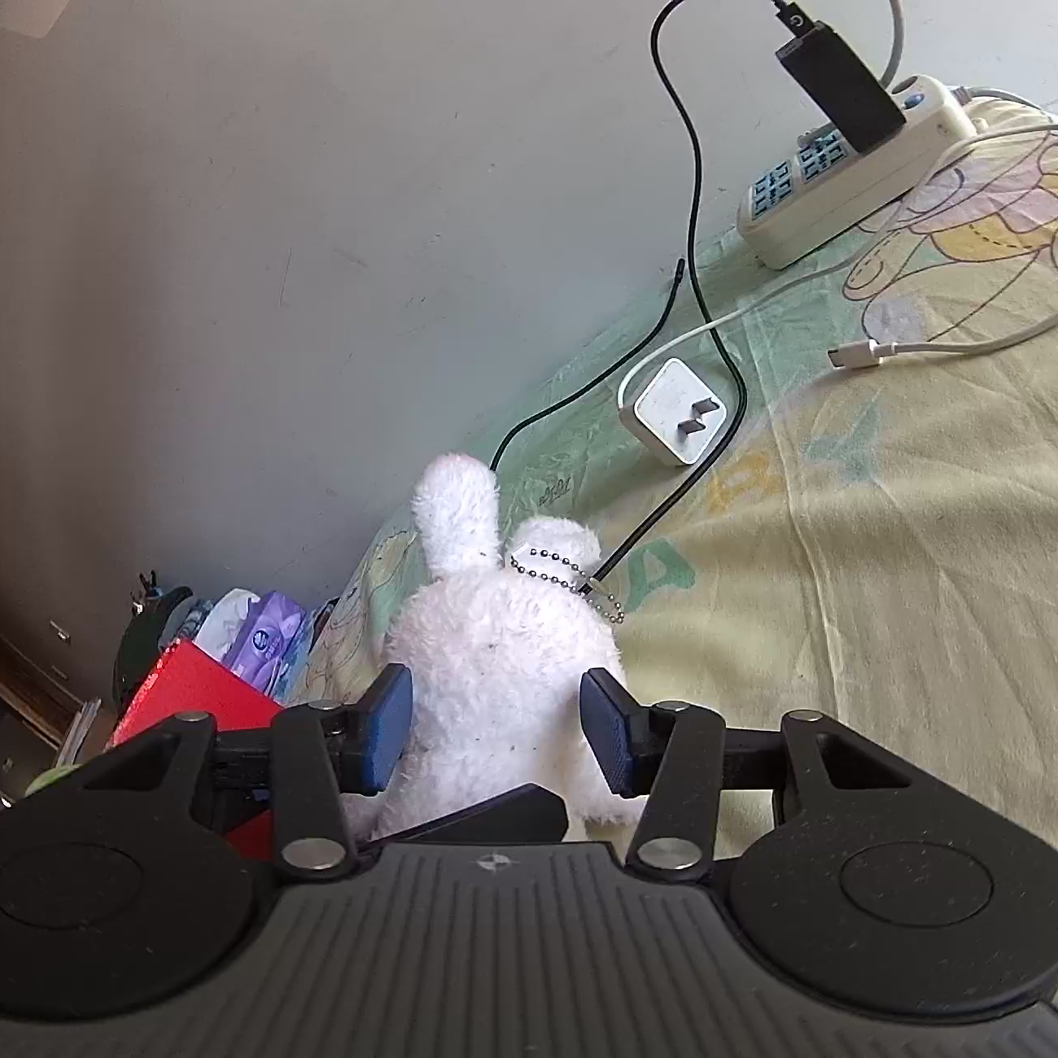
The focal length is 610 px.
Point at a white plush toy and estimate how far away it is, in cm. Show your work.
Location: (498, 644)
Edges: (385, 644), (616, 648)
Span in pixels = √((616 − 385)² + (648 − 644)²) = 231 px
Real span ≈ 6.4 cm
Distance = focal length × real span / span in pixels = 610 × 6.4 / 231 = 16.9 cm
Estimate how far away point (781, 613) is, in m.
0.163
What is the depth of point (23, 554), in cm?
125.9
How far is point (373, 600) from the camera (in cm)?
53.2
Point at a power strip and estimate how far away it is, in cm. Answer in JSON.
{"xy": [819, 192], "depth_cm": 25.5}
